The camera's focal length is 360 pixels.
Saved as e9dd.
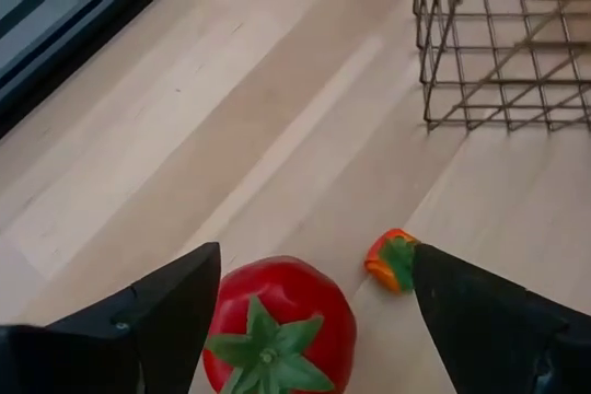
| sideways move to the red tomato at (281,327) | Left by 0.4 in. |
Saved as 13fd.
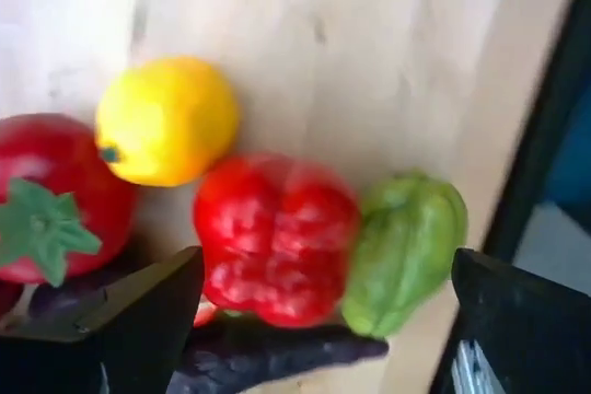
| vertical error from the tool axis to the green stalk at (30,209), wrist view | Up by 0.3 in. |
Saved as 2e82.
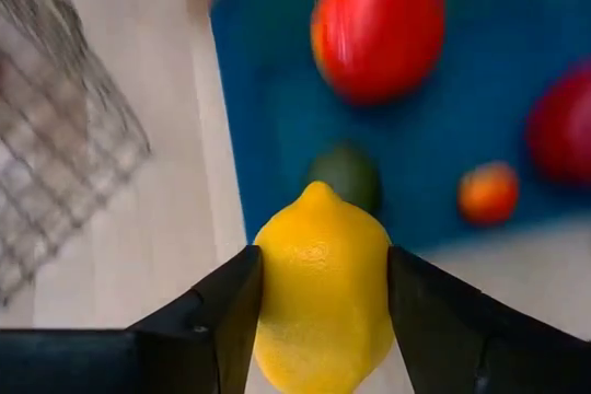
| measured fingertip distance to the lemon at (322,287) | 0.5 in. |
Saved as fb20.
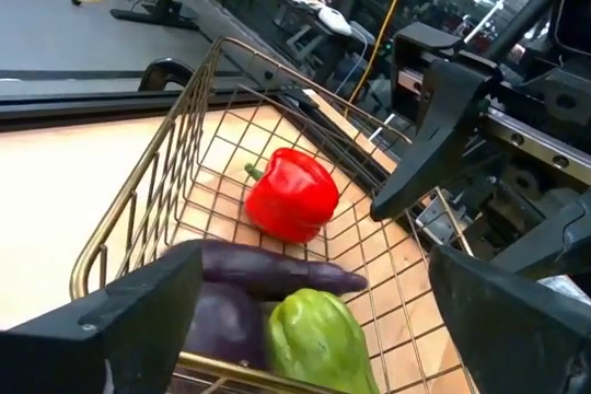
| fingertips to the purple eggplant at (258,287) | 5.4 in. |
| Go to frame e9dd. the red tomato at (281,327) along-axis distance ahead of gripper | 0.6 in. |
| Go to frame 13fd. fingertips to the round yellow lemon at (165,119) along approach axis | 1.7 in. |
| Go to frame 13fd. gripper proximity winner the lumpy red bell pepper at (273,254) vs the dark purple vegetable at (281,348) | The lumpy red bell pepper. |
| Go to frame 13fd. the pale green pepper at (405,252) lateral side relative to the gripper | Right. |
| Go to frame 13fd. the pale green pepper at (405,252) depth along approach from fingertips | 2.8 in. |
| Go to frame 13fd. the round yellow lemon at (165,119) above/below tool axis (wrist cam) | Up by 1.5 in. |
